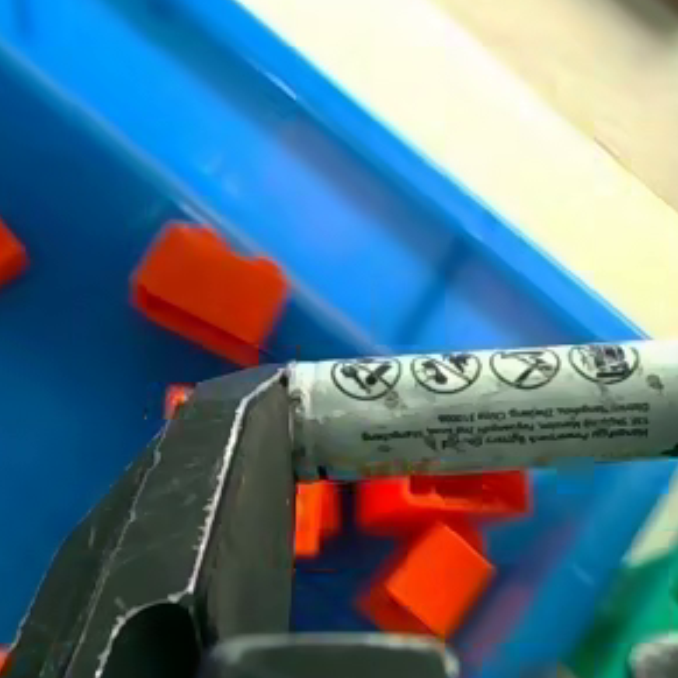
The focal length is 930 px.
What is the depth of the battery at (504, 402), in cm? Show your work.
Physical size ≈ 1.4 cm
Opposite edges: (501, 350), (509, 469)
Apparent size = √((509 - 501)² + (469 - 350)²) = 119 px
Distance from the camera = focal length × physical size / apparent size = 930 × 1.4 / 119 = 10.9 cm
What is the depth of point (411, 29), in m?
0.265
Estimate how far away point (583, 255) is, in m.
0.255
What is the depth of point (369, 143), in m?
0.179
